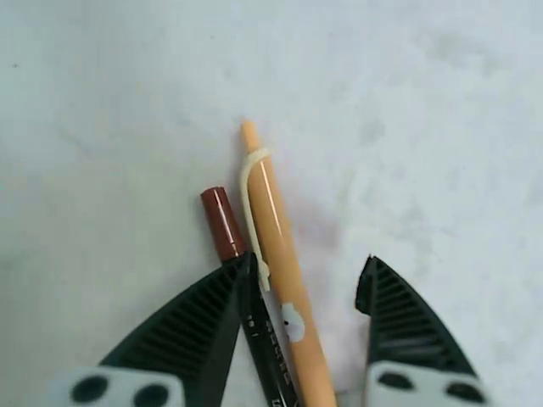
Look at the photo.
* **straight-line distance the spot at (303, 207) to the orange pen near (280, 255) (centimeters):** 2
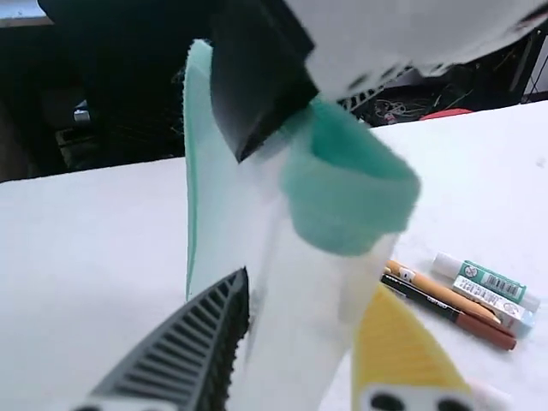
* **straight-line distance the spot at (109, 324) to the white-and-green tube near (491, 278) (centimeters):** 30
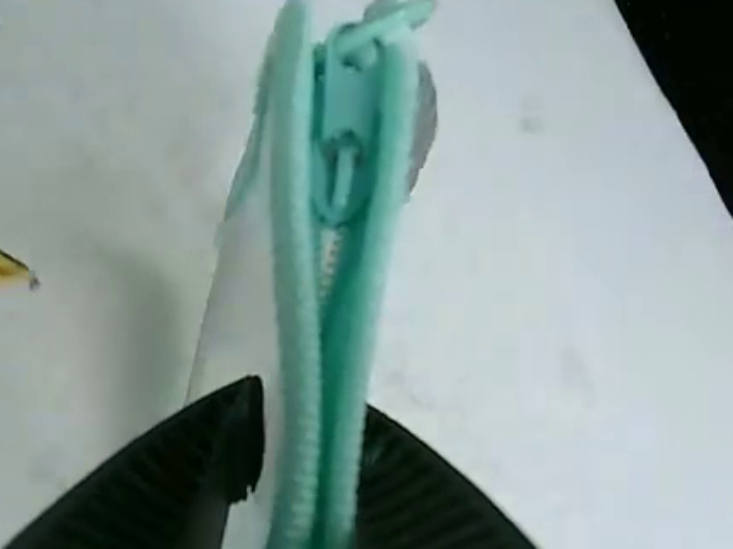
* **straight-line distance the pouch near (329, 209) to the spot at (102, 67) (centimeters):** 24
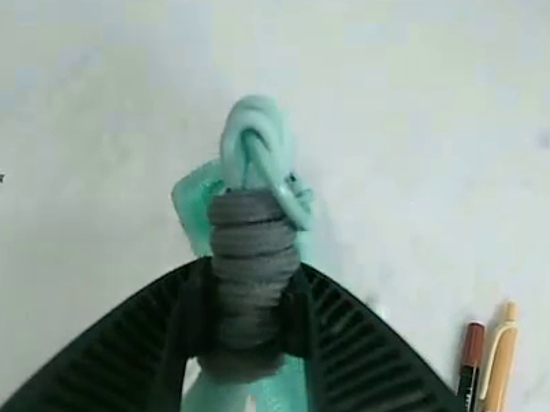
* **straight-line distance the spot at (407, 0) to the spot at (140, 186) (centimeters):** 22
